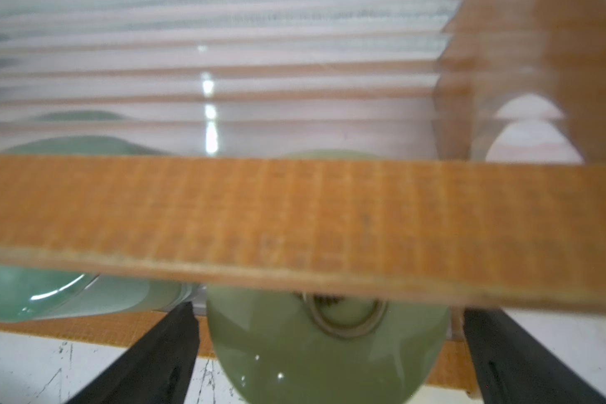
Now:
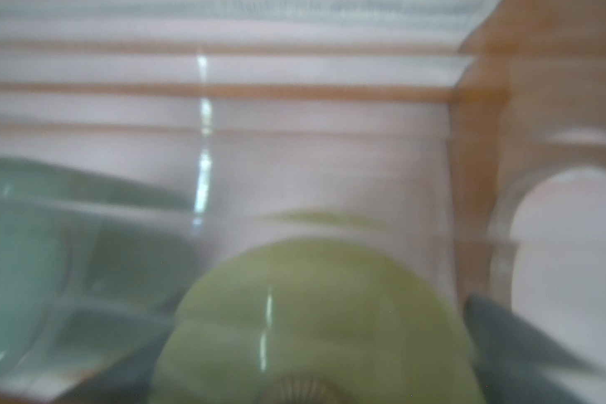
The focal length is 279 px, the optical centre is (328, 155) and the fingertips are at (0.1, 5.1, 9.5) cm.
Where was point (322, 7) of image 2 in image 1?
[323, 17]
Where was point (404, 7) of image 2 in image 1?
[393, 17]
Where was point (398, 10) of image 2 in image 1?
[388, 16]
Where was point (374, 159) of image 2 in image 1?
[372, 137]
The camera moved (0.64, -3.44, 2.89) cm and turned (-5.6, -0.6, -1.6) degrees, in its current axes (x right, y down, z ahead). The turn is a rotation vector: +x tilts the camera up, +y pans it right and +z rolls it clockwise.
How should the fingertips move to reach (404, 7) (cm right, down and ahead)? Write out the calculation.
Same point in image 1: (393, 17)
Lens distortion: small, but non-square pixels can throw off triangulation
Estimated depth ≈ 22.1 cm
Right of the camera ≈ 6.0 cm
Down from the camera ≈ -10.9 cm
Offset = (right, down, depth) - fingertips = (6.0, -10.9, 22.1) - (0.1, 5.1, 9.5) = (5.9, -16.0, 12.6) cm
If I closed now, would that point be between the fingertips? no
